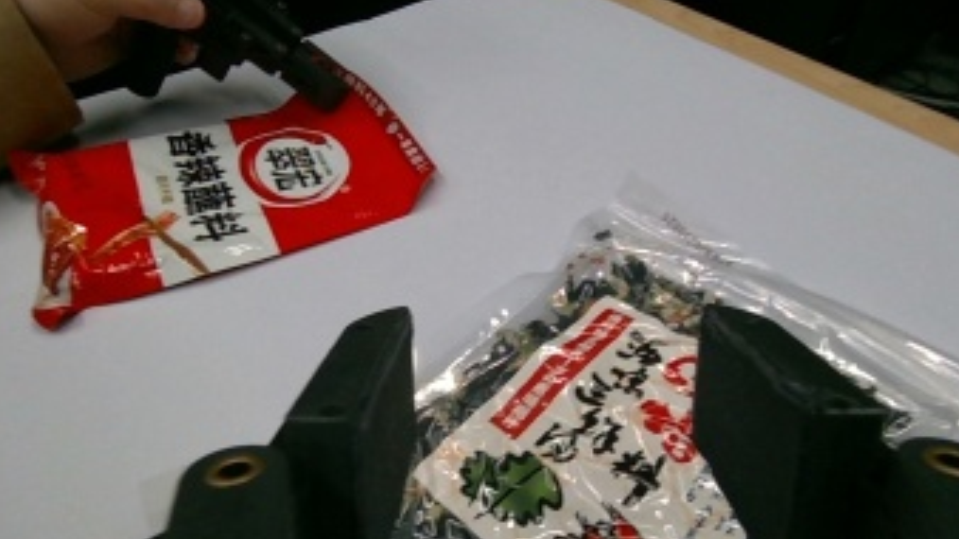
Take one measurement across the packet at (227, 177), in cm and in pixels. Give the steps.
Actual size ≈ 20.0 cm
Edge pixels: (43, 237), (400, 122)
Size in the image = √((400 - 43)² + (237 - 122)²) = 375 px
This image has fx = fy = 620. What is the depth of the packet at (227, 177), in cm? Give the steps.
Depth = focal length · actual size / size in the image = 620 · 20.0 / 375 = 33.1 cm
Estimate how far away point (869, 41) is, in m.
1.509
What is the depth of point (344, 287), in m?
0.305
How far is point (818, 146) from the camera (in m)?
0.374
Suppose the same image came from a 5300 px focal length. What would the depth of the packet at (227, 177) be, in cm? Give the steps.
Depth = focal length · actual size / size in the image = 5300 · 20.0 / 375 = 282.7 cm
